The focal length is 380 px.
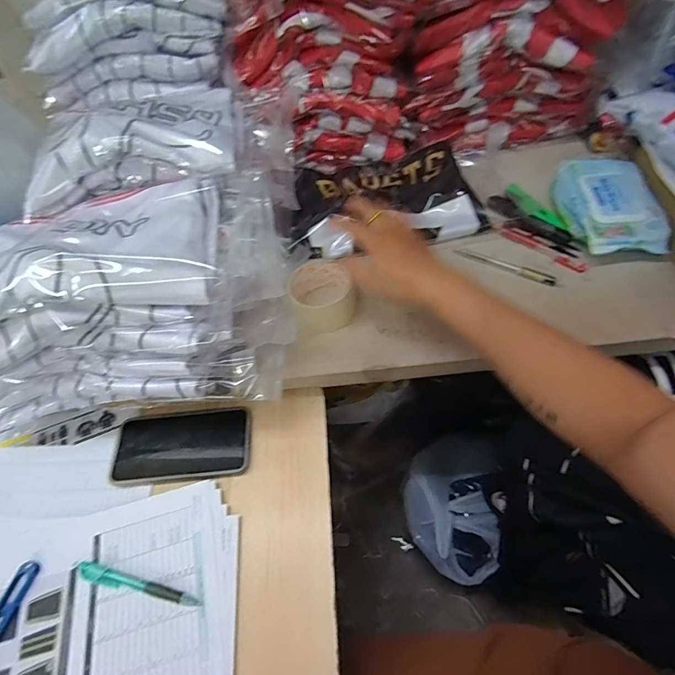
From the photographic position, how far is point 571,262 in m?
0.483

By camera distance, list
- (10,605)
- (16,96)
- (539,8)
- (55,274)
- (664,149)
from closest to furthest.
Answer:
(55,274)
(10,605)
(664,149)
(539,8)
(16,96)

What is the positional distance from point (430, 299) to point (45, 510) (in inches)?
19.64

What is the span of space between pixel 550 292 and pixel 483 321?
0.174 m

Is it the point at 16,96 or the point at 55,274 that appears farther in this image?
the point at 16,96

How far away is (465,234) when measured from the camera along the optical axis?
53.2 cm

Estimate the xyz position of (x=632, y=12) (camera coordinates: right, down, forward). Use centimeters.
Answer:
(39.8, -43.8, 51.4)

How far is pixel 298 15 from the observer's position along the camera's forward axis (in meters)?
0.489

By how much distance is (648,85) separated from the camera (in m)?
0.537

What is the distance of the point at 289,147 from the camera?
0.607 m

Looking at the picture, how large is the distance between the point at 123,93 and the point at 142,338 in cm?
41.2

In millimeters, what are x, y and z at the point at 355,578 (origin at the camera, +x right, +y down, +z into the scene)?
(44, 597, 944)

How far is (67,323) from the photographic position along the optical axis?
0.356m

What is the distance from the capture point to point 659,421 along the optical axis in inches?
11.58

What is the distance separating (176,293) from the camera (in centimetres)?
36.9

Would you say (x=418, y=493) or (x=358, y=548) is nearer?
(x=418, y=493)

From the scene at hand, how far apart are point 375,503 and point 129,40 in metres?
1.053

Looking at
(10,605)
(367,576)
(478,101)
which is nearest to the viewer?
(10,605)

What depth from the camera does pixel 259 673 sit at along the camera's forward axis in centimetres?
34.9

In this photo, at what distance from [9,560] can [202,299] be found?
1.177 ft

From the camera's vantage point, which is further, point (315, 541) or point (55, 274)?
point (315, 541)

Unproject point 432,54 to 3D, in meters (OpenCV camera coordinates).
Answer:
(0.133, -0.395, 0.533)

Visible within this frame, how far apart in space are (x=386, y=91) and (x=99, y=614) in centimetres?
74.1
